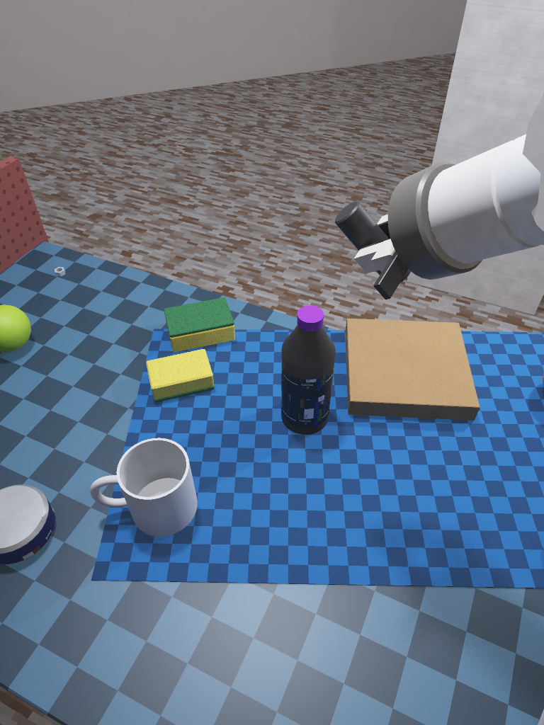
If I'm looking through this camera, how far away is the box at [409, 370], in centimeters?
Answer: About 76.7 cm
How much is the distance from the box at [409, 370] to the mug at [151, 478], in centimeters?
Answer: About 37.7 cm
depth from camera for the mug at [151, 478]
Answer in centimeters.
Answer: About 67.3 cm
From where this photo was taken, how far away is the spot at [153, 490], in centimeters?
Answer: About 66.9 cm
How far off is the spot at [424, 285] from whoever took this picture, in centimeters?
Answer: About 211.4 cm
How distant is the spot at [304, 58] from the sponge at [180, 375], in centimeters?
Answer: About 357.6 cm
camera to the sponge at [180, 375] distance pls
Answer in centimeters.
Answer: About 76.2 cm
